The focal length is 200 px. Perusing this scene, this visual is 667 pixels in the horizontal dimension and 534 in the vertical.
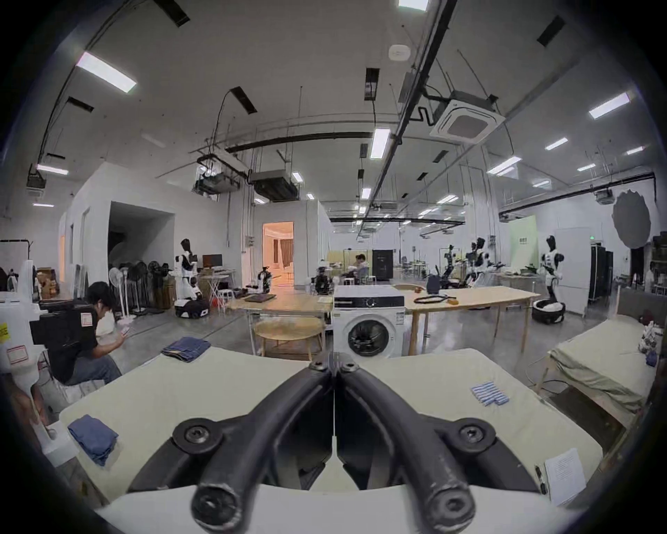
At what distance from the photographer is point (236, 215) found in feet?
19.127

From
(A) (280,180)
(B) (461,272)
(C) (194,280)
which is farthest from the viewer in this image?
(B) (461,272)

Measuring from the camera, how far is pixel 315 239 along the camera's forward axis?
646.2cm

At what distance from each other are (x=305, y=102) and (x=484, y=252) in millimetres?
5657

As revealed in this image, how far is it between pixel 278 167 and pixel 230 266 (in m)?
4.368

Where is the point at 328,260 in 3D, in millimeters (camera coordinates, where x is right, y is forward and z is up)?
(-177, 7504, 257)

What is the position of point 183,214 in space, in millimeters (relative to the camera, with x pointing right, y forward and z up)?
(-3967, 4152, 1405)

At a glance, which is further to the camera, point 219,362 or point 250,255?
point 250,255

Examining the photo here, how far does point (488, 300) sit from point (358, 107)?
5.399 m

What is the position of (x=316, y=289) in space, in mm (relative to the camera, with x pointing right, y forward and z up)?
(-255, 2977, -335)

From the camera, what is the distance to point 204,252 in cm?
493.2

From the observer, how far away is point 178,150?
459.2cm

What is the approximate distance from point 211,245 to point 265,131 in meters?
3.834

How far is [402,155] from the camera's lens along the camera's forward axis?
21.856 ft

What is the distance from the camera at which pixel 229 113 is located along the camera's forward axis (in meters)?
3.930

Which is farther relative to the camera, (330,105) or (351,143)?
(351,143)

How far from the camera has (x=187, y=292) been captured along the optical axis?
129.93 inches

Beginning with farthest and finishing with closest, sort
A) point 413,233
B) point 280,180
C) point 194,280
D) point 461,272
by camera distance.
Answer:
point 413,233, point 461,272, point 280,180, point 194,280

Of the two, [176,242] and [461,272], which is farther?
[461,272]

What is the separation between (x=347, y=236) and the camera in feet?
26.526

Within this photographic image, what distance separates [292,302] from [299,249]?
189.68 inches

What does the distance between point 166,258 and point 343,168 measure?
7270mm

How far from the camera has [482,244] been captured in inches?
138.10
